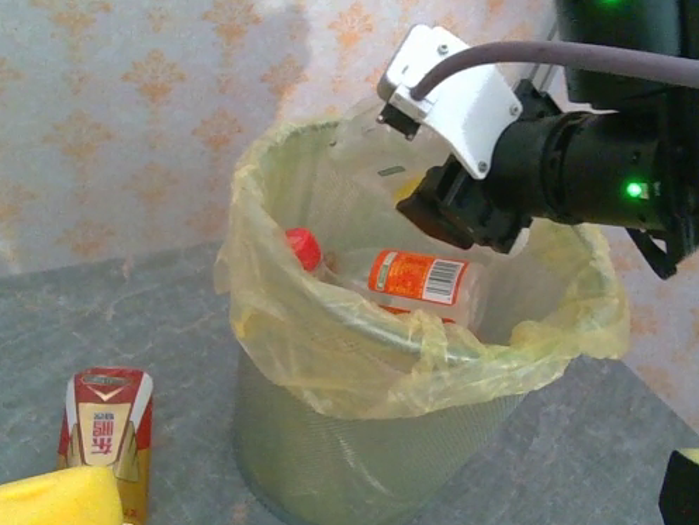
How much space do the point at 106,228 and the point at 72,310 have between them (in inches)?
3.88

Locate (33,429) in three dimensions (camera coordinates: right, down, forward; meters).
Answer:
(-0.272, 0.144, 0.486)

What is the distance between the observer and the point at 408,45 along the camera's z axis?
292mm

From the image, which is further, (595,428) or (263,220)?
(595,428)

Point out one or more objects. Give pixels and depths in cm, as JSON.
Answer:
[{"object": "bottle", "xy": [417, 277], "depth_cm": 43.0}, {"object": "bin", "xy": [360, 470], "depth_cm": 39.5}]

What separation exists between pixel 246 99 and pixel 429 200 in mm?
353

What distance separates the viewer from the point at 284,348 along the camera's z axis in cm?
31.3

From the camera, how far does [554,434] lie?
24.54 inches

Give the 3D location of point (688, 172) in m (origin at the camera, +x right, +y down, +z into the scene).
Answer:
(0.151, -0.040, 0.238)

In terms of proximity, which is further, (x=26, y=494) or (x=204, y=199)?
(x=204, y=199)

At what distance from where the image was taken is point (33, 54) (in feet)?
1.591

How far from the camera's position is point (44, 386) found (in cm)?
51.9

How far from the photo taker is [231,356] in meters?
0.596

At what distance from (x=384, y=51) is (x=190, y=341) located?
1.347 ft

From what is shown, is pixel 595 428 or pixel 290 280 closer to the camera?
pixel 290 280

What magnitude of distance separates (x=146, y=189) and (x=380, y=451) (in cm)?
41.1

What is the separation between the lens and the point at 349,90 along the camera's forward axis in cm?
68.9

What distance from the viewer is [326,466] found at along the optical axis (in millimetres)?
399
